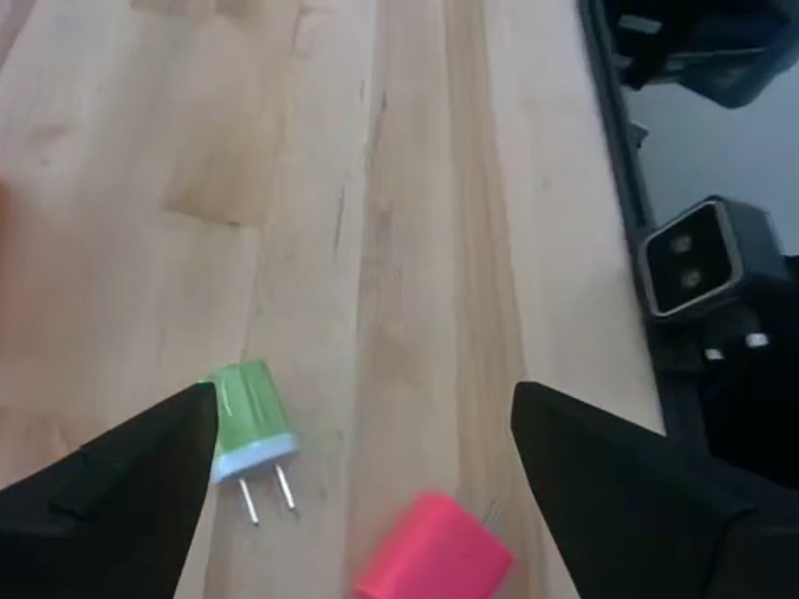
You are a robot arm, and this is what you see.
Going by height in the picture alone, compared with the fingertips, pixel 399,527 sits lower.
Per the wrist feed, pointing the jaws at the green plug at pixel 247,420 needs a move down.
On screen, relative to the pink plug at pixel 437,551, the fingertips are higher.
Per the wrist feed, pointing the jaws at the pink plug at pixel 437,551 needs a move down.
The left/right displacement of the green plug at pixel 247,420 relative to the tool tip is 0.03 m to the left.
